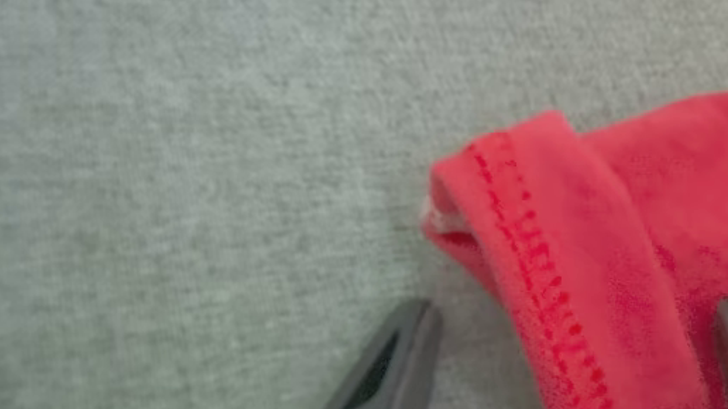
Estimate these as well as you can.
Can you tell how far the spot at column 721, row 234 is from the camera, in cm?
10.6 cm

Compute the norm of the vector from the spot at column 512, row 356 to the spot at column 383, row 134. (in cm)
4.0 cm

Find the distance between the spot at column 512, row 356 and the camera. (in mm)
98 mm

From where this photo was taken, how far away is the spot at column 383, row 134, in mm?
112 mm

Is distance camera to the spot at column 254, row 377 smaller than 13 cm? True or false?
true

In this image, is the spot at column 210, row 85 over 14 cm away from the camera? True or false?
false

